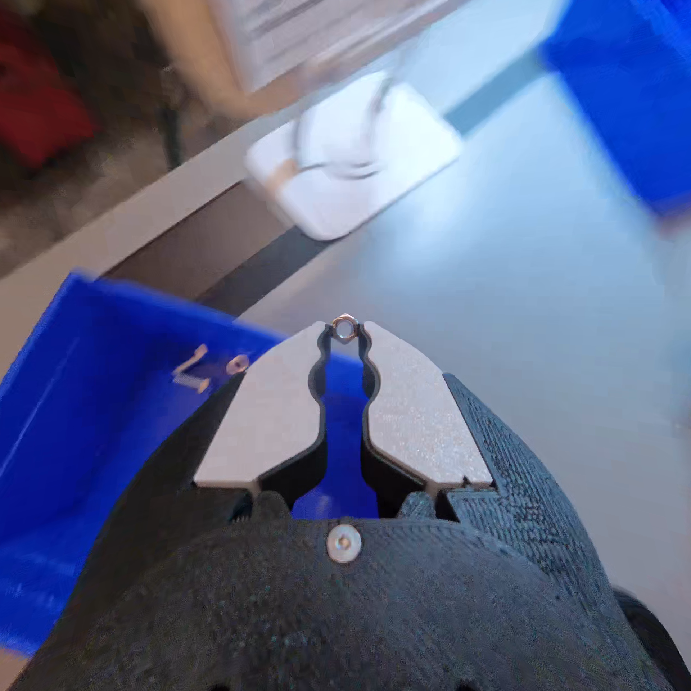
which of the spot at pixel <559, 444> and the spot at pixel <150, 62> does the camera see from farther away Probably the spot at pixel <150, 62>.
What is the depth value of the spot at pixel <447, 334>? I'd estimate 31.7 centimeters.
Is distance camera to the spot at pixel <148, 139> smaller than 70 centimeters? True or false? false
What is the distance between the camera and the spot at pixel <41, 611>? I'd say 18.2 centimeters.
